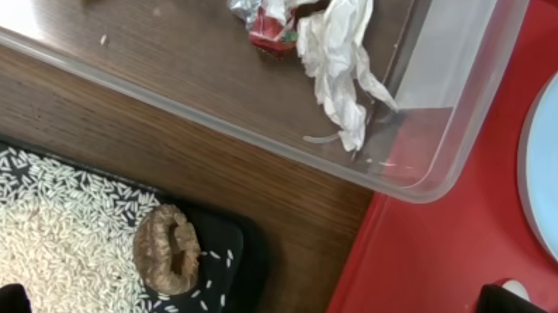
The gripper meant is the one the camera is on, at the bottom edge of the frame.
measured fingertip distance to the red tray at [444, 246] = 25.1 cm
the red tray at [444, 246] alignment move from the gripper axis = 12.8 cm to the right, 12.4 cm down
